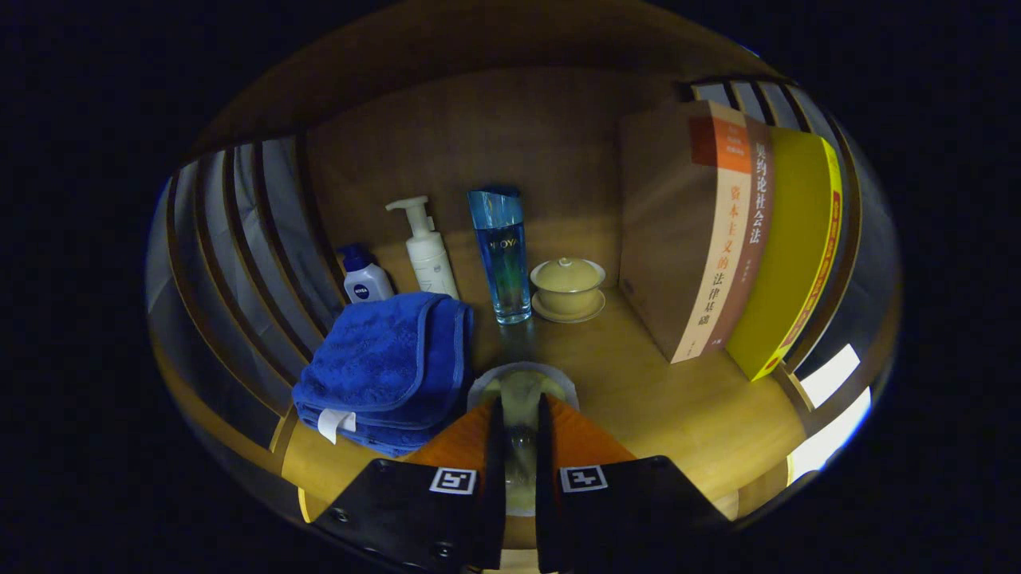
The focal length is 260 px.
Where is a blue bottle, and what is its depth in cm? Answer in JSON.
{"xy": [494, 202], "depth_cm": 24.5}
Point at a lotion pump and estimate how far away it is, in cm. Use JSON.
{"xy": [431, 264], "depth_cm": 30.8}
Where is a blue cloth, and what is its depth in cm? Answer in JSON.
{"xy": [388, 373], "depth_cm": 18.6}
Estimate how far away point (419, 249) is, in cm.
29.7
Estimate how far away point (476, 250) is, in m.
0.34
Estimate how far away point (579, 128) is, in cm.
25.1
